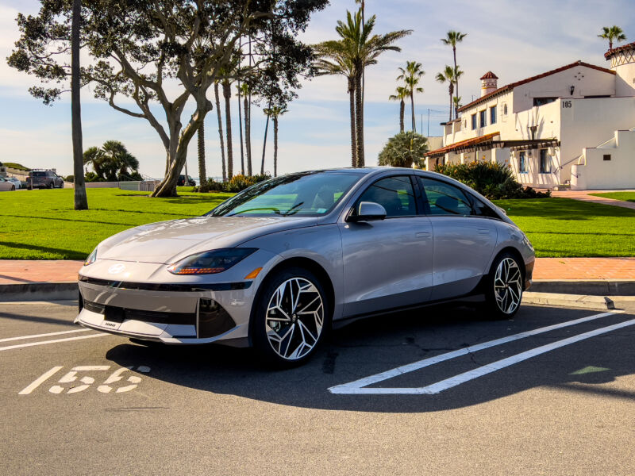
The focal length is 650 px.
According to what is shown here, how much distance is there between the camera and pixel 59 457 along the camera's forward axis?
3.35 m

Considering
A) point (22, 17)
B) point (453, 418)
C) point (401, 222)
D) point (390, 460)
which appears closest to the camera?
point (390, 460)

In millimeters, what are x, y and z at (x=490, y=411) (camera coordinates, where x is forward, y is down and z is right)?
(4047, 1088, 1088)

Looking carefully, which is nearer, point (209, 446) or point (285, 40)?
point (209, 446)

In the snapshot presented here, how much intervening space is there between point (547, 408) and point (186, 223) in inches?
130

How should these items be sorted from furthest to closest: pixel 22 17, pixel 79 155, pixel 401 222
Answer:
1. pixel 22 17
2. pixel 79 155
3. pixel 401 222

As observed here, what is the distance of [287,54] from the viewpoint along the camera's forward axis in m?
32.6

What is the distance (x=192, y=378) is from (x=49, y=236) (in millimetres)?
10674

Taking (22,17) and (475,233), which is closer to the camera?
(475,233)

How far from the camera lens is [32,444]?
11.5ft

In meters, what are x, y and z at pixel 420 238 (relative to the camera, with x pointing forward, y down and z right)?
(6.01, 0.00, 0.96)

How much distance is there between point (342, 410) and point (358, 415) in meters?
0.13

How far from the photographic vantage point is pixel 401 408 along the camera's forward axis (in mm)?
4086

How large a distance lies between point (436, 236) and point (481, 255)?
0.74 meters

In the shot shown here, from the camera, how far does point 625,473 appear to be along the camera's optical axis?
315cm

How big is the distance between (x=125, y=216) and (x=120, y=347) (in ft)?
50.4

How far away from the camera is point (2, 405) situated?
417 centimetres

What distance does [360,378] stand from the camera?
4773 mm

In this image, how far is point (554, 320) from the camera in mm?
6910

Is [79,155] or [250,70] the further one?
[250,70]

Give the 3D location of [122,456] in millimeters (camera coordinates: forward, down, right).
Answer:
(3354, 1137, -1013)

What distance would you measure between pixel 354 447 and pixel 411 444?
314 mm

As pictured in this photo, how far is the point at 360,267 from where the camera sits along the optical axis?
544cm
